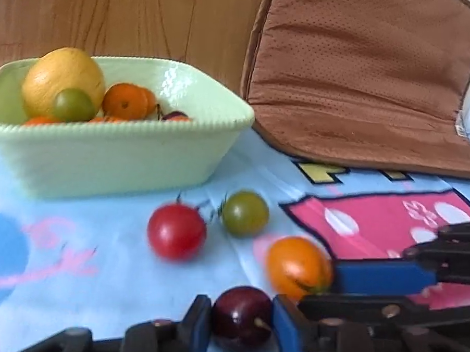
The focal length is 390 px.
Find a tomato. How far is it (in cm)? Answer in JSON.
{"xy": [175, 226], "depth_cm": 17.7}
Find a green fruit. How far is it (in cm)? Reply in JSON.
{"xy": [244, 212], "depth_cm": 20.8}
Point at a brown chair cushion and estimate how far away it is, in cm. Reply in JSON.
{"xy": [363, 54], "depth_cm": 43.4}
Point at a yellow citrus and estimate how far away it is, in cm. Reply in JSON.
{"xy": [65, 68], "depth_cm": 23.3}
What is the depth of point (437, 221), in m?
0.287
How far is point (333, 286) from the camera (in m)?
0.191
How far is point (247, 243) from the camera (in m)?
0.216
